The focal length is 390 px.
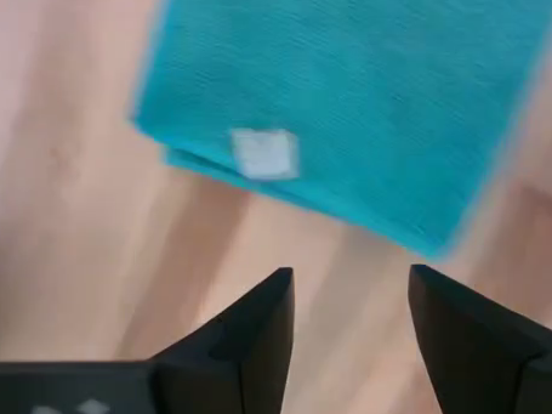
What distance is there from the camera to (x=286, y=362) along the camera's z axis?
9.2 centimetres

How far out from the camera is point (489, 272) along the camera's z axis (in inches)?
5.92

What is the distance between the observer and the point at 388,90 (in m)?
0.15

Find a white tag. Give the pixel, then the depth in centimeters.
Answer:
(265, 153), 16.7 centimeters

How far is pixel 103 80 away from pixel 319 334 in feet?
0.51

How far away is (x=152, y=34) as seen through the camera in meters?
0.18

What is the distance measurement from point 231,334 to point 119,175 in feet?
0.49

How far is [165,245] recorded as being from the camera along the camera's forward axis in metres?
0.20

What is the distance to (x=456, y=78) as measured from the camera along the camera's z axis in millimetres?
142

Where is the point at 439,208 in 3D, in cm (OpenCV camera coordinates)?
(6.6, 0.1, 15.2)

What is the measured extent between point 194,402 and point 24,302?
0.764ft

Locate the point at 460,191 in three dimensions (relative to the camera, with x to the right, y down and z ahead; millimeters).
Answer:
(73, -6, 149)

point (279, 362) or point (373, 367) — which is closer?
point (279, 362)

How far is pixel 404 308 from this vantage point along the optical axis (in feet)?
0.54

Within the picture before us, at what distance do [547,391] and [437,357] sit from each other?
0.04 meters

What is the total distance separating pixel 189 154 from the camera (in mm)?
180

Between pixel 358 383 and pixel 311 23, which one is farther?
pixel 358 383

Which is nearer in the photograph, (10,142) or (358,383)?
(358,383)
